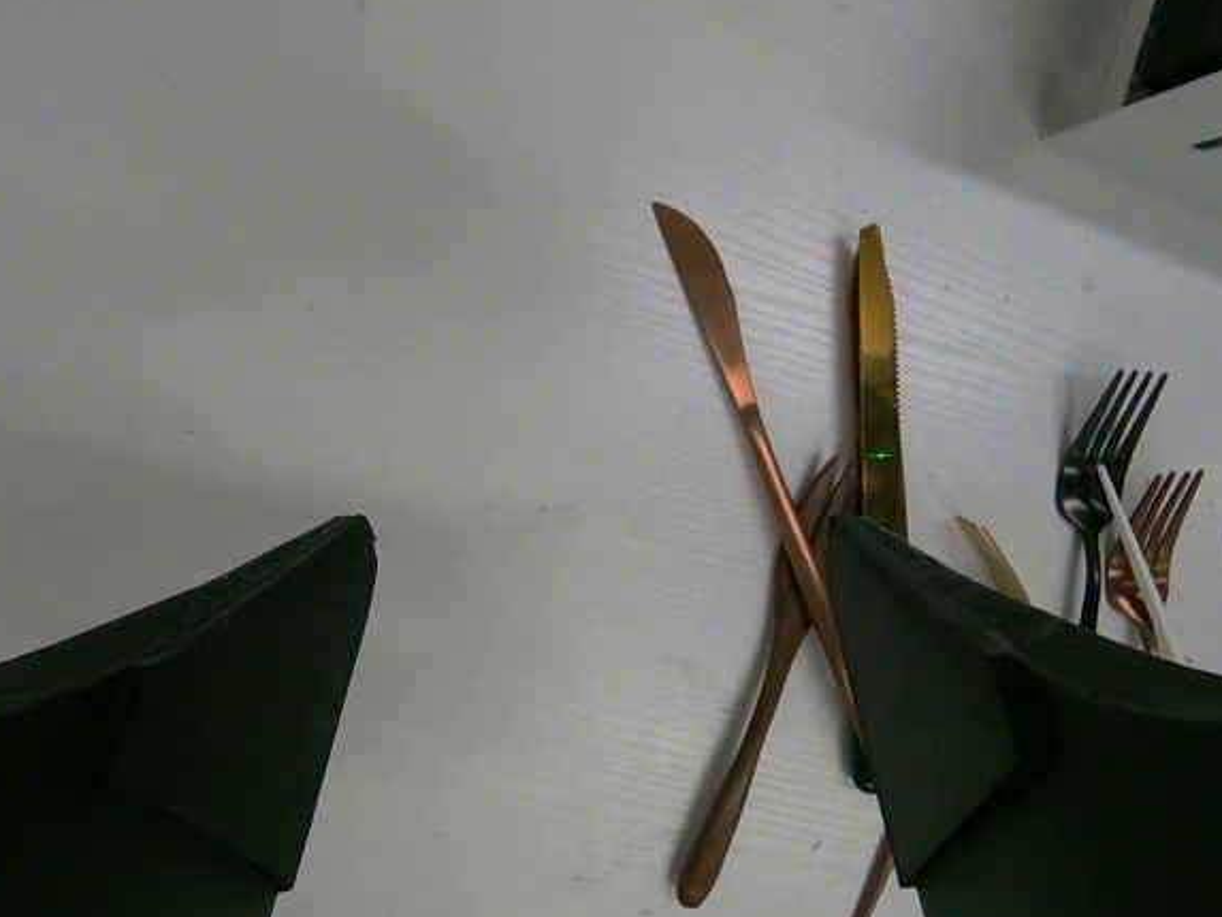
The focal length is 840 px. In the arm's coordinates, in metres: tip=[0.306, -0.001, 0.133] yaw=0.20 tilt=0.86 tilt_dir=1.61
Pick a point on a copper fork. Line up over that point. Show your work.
Copper fork: at (1159, 517)
Where the gripper would land: (540, 476)
Gap right in the picture ≈ 0.228 m
Gap up in the picture ≈ -0.021 m
Picture right, in the arm's axes = (cos(yaw), sin(yaw)) = (cos(0.20), sin(0.20)) = (0.980, 0.199)
Picture up, in the arm's axes = (-sin(yaw), cos(yaw)) = (-0.199, 0.980)
Move = gap right × picture right + gap up × picture up = 0.228 × (0.980, 0.199) + (-0.021) × (-0.199, 0.980) = (0.228, 0.025) m
Target = tip + move = (0.306, -0.001) + (0.228, 0.025) = (0.534, 0.024) m
Length of the move = √(0.228² + 0.025²) = 0.229 m
Already lined up (within 0.02 m)? 0.229 ≥ 0.02, so no
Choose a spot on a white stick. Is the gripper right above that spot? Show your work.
White stick: at (1154, 600)
Where the gripper would land: (540, 476)
Gap right in the picture ≈ 0.224 m
Gap up in the picture ≈ -0.052 m
Picture right, in the arm's axes = (cos(yaw), sin(yaw)) = (cos(0.20), sin(0.20)) = (0.980, 0.199)
Picture up, in the arm's axes = (-sin(yaw), cos(yaw)) = (-0.199, 0.980)
Move = gap right × picture right + gap up × picture up = 0.224 × (0.980, 0.199) + (-0.052) × (-0.199, 0.980) = (0.230, -0.006) m
Target = tip + move = (0.306, -0.001) + (0.230, -0.006) = (0.536, -0.007) m
Length of the move = √(0.230² + (-0.006)²) = 0.230 m
Lined up (within 0.02 m)? 0.230 ≥ 0.02, so no
